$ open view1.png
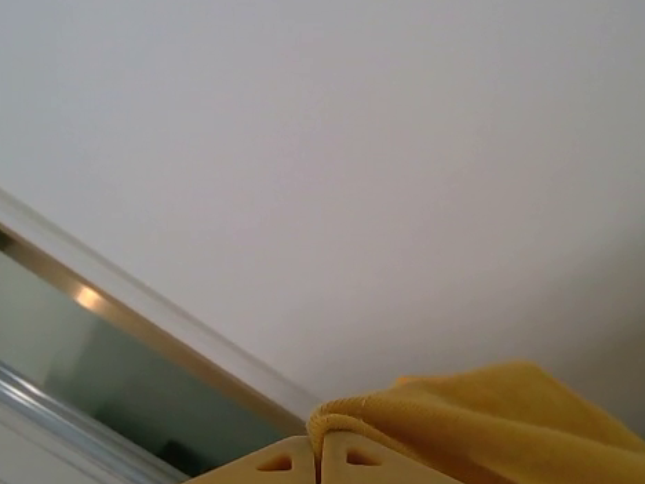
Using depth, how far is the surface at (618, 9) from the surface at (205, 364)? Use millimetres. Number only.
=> 691
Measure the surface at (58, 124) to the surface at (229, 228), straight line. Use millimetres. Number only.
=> 247
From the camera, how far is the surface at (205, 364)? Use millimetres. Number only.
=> 840
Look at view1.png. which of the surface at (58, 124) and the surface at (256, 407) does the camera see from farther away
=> surface at (256, 407)
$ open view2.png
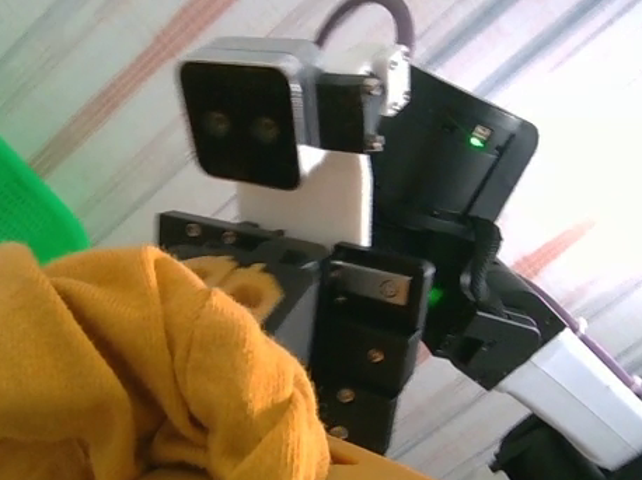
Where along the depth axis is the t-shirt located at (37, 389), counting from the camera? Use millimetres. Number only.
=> 63
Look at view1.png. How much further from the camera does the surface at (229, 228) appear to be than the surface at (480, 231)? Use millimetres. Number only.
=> 97
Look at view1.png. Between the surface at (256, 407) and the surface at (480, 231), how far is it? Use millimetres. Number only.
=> 481
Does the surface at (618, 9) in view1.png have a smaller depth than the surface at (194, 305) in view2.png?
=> no
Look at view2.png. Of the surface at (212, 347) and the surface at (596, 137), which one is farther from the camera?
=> surface at (596, 137)
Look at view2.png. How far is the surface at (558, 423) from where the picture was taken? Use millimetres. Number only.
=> 380
